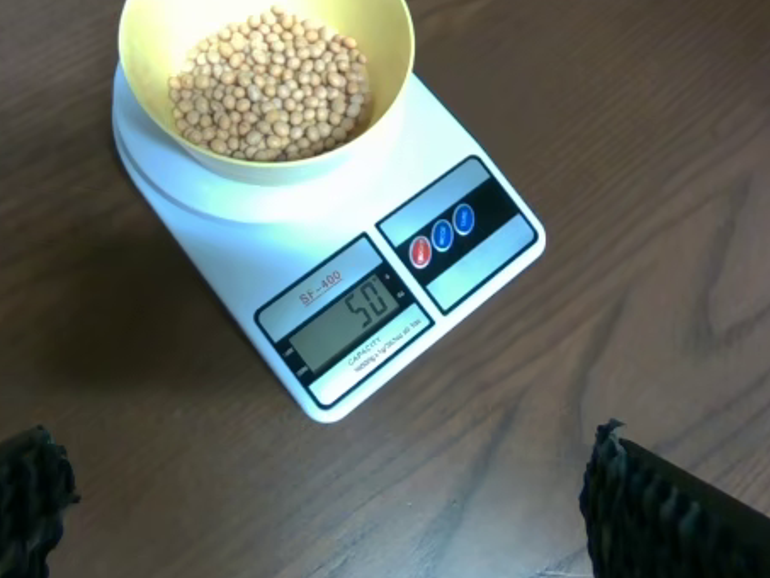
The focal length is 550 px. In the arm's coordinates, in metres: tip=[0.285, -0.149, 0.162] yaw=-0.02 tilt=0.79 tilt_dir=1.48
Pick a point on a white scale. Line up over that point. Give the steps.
White scale: pixel (352, 259)
Going straight down, the gripper lands at: (305, 466)
Offset right in the picture ≈ 0.019 m
Offset up in the picture ≈ 0.092 m
Picture right, in the arm's axes = (cos(yaw), sin(yaw)) = (cos(-0.02), sin(-0.02)) = (1.000, -0.020)
Picture up, in the arm's axes = (-sin(yaw), cos(yaw)) = (0.020, 1.000)
Move = offset right × picture right + offset up × picture up = 0.019 × (1.000, -0.020) + 0.092 × (0.020, 1.000) = (0.021, 0.092) m
Goal = tip + move = (0.285, -0.149) + (0.021, 0.092) = (0.306, -0.057) m
Length of the move = √(0.021² + 0.092²) = 0.094 m
Lined up before the move (within 0.02 m)? 0.094 ≥ 0.02, so no
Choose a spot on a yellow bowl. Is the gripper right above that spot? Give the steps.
Yellow bowl: pixel (186, 0)
Going straight down, the gripper lands at: (305, 466)
Offset right in the picture ≈ -0.060 m
Offset up in the picture ≈ 0.195 m
Picture right, in the arm's axes = (cos(yaw), sin(yaw)) = (cos(-0.02), sin(-0.02)) = (1.000, -0.020)
Picture up, in the arm's axes = (-sin(yaw), cos(yaw)) = (0.020, 1.000)
Move = offset right × picture right + offset up × picture up = -0.060 × (1.000, -0.020) + 0.195 × (0.020, 1.000) = (-0.056, 0.196) m
Goal = tip + move = (0.285, -0.149) + (-0.056, 0.196) = (0.229, 0.047) m
Length of the move = √((-0.056)² + 0.196²) = 0.204 m
Lined up (within 0.02 m)? 0.204 ≥ 0.02, so no
